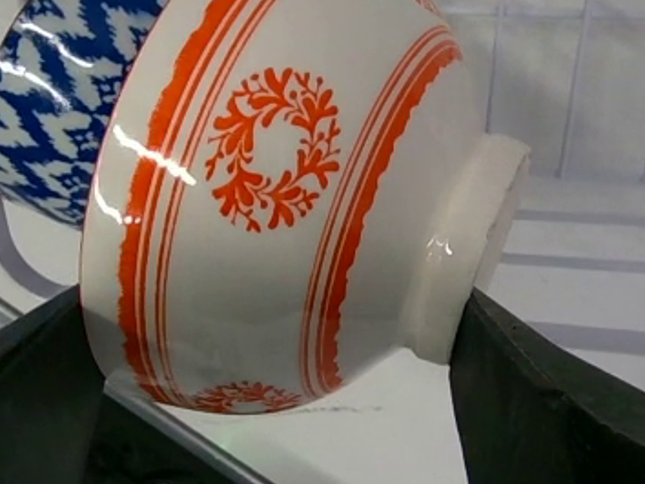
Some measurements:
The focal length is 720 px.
<question>Does the spot at pixel <383, 4> appear closer to the camera than the spot at pixel <443, 417> in this picture?
(A) No
(B) Yes</question>
<answer>(B) Yes</answer>
<question>Range to the spot at pixel <257, 199>?
(A) 5 inches
(B) 10 inches
(C) 21 inches
(D) 2 inches</question>
<answer>(A) 5 inches</answer>
<question>For this image, is the spot at pixel <385, 315> less than 9 inches away from the camera?
(A) Yes
(B) No</question>
<answer>(A) Yes</answer>
<question>Give me the range from the camera to the spot at pixel <254, 386>.
(A) 8 inches
(B) 5 inches
(C) 3 inches</question>
<answer>(B) 5 inches</answer>
<question>How much larger is the depth of the spot at pixel <638, 273> than that of the spot at pixel <636, 419>?
(A) 15 inches
(B) 6 inches
(C) 25 inches
(D) 9 inches</question>
<answer>(D) 9 inches</answer>
